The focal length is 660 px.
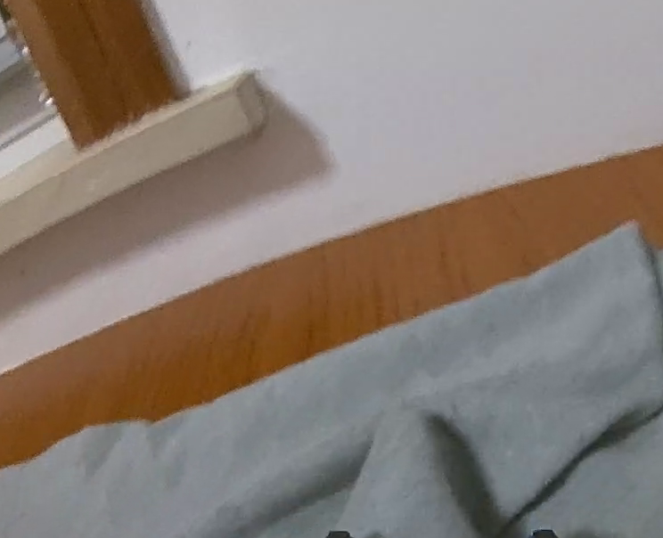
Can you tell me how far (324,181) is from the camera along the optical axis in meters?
0.398

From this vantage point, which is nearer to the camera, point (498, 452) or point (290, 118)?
point (498, 452)

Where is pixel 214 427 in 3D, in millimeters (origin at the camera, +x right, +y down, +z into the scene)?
(-50, 64, 268)

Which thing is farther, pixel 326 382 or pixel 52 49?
pixel 52 49

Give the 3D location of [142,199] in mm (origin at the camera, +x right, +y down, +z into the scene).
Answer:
(-119, -47, 406)

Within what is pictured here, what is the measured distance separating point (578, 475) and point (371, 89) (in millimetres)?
258

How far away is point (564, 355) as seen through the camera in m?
0.225

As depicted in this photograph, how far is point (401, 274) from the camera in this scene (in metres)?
0.346

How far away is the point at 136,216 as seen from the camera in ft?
1.355

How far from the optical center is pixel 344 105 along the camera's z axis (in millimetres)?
378

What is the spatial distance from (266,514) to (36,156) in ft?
1.277

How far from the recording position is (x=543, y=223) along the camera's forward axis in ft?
1.113

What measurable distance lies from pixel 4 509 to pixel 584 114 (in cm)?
38.4

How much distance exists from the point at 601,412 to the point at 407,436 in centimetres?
6.2

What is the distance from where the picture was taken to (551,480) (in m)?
0.180

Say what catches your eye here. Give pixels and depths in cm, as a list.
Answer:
- grey garment (250, 469): 23.5 cm

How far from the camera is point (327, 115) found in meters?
0.381

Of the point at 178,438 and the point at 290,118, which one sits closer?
the point at 178,438
